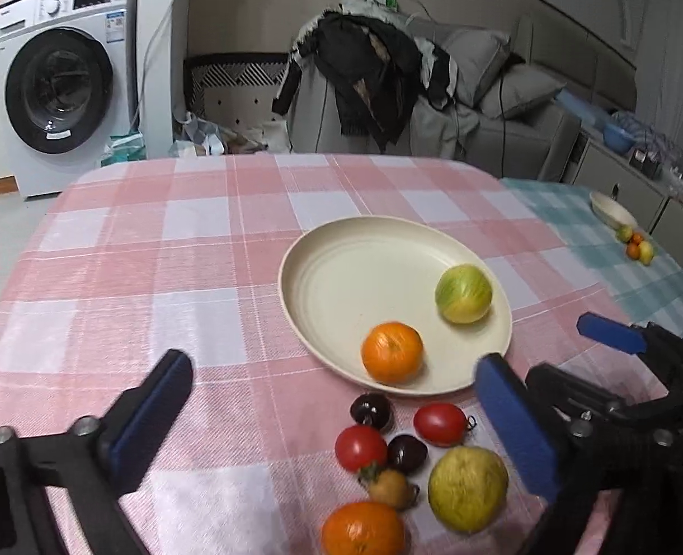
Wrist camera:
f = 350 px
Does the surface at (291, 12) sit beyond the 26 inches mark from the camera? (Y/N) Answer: Y
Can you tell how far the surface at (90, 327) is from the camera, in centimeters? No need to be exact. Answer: That's 22 centimeters.
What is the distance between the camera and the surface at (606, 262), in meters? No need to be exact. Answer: Roughly 0.61 meters from the viewpoint.
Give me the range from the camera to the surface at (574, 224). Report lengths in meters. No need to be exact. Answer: Depth: 0.71 meters.
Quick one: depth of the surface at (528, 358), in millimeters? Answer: That's 270 millimeters.
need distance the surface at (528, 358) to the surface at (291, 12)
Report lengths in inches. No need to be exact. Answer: approx 68 inches
